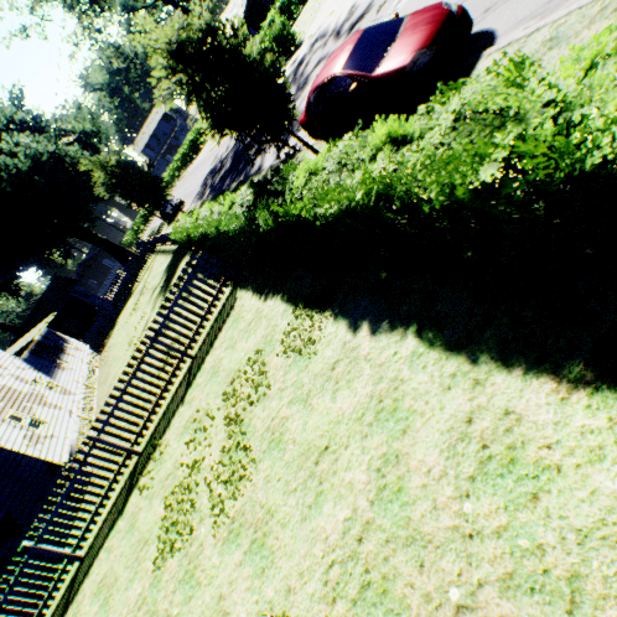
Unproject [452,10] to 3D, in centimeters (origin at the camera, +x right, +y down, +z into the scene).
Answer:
(275, -573, 729)

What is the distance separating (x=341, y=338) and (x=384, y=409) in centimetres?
165

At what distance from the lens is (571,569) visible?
308 cm

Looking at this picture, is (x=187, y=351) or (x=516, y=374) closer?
(x=516, y=374)

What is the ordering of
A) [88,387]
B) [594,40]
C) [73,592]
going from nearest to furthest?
[594,40] < [73,592] < [88,387]

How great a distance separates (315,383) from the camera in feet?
21.4

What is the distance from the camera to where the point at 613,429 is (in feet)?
10.6

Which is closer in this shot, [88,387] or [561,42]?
[561,42]

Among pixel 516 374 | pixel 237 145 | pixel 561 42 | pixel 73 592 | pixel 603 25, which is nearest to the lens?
pixel 516 374

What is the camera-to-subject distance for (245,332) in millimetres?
9796

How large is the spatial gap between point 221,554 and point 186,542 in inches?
53.7

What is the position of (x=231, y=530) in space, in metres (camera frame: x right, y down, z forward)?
(-1.24, 3.46, 6.51)

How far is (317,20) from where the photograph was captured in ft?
84.2

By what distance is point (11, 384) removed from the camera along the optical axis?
18193 millimetres

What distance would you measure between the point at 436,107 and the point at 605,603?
420 centimetres

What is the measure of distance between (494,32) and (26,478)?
18.8m

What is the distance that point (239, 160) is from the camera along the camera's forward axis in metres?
23.3

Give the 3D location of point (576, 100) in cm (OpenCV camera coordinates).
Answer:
(177, -139, 262)

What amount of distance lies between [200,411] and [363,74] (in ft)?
27.9

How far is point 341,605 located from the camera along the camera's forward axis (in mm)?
4395

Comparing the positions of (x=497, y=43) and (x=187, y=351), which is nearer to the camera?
(x=497, y=43)

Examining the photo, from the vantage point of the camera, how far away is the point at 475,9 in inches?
321

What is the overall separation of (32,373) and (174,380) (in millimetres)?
13733
